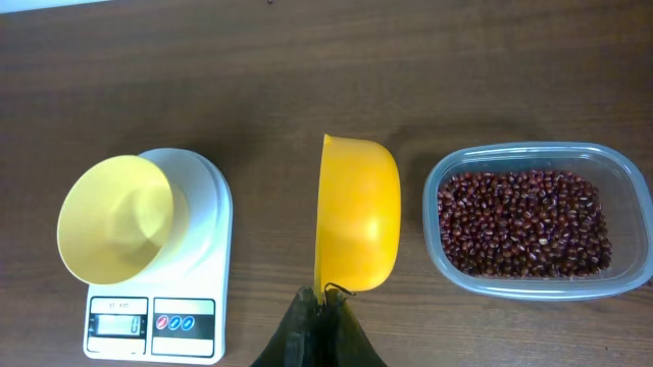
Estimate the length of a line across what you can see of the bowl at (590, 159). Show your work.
Real size ≈ 12.2 cm
Edges: (538, 142), (538, 300)
Size in pixels = 300 - 142 = 158 px
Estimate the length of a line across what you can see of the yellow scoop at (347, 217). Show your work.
Real size ≈ 2.6 cm
Edges: (317, 216), (398, 220)
Size in pixels = sqrt((398 - 317)^2 + (220 - 216)^2) = 81 px
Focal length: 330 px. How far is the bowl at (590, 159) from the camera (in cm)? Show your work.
Distance = focal length * real size / size in pixels = 330 * 12.2 / 158 = 25.5 cm
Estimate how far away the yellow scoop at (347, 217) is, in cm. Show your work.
Distance = focal length * real size / size in pixels = 330 * 2.6 / 81 = 10.6 cm
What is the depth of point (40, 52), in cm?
49.6
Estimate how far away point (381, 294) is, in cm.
32.4
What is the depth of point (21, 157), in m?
0.445
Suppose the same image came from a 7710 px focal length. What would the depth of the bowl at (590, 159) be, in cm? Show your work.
Distance = focal length * real size / size in pixels = 7710 * 12.2 / 158 = 595.3 cm
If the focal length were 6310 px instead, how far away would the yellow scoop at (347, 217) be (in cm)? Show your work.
Distance = focal length * real size / size in pixels = 6310 * 2.6 / 81 = 202.5 cm
